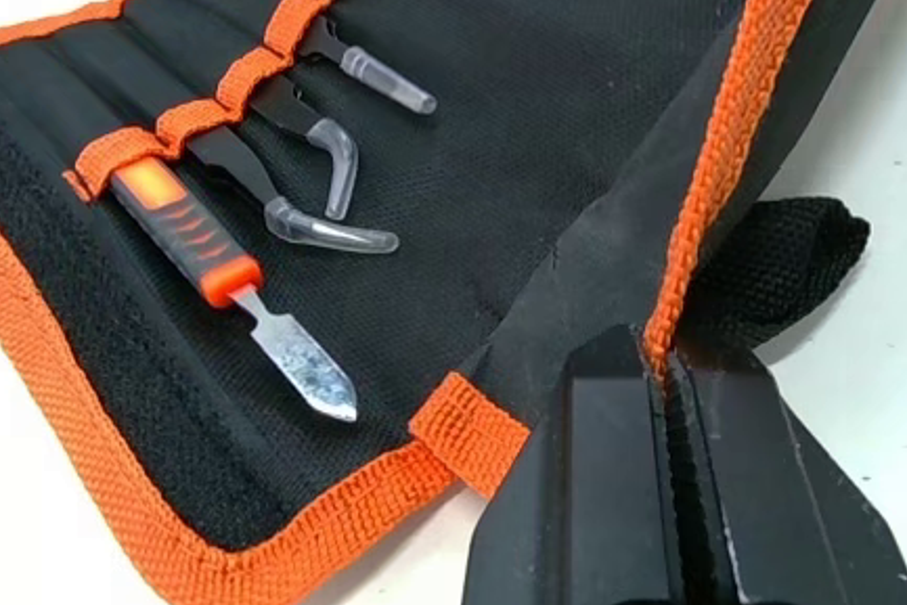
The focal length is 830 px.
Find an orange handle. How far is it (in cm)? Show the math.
Pixel: (181, 225)
Edge pixels: (164, 251), (209, 210)
Size in the image = sqrt((209 - 164)^2 + (251 - 210)^2) = 61 px
Actual size: about 1.1 cm
Depth = focal length * actual size / size in the image = 830 * 1.1 / 61 = 15.0 cm
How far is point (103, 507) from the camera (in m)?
0.125
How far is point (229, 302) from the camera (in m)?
0.142
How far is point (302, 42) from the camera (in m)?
0.175
